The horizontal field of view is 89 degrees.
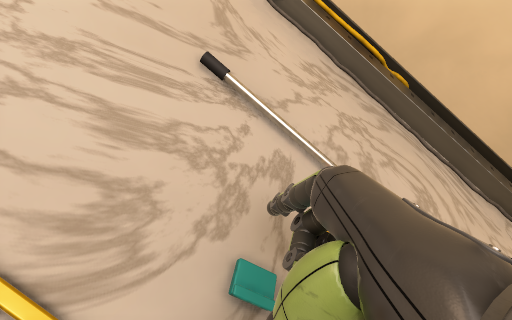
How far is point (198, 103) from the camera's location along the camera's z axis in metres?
0.317

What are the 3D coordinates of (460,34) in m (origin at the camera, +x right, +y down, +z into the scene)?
(0.653, -0.401, 0.833)

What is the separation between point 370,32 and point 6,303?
42.93 inches

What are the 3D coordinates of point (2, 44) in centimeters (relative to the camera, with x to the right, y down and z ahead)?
(-22.0, -10.0, 22.7)

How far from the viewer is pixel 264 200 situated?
0.287 meters

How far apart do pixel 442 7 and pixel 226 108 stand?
34.74 inches

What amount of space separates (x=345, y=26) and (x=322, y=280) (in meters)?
0.751

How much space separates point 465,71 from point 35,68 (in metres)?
1.133

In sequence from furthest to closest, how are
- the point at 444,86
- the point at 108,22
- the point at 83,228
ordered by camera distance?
1. the point at 444,86
2. the point at 108,22
3. the point at 83,228

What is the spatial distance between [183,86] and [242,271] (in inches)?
8.79

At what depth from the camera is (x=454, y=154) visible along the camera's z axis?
0.707 m

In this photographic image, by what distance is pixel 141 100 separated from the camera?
10.76 inches

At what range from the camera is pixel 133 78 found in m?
0.284

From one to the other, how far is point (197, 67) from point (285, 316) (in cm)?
32.9

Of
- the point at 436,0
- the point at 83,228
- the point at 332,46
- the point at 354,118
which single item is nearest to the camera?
the point at 83,228

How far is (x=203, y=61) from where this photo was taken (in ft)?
1.178

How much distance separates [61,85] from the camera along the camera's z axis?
0.770 feet

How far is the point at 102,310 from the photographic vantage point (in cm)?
16.5

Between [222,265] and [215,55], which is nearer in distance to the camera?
[222,265]

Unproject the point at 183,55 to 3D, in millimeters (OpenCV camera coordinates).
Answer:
(-98, -142, 354)

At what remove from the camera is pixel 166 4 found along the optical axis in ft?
1.318

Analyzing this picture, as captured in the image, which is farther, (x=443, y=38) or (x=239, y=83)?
(x=443, y=38)

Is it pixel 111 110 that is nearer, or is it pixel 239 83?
pixel 111 110
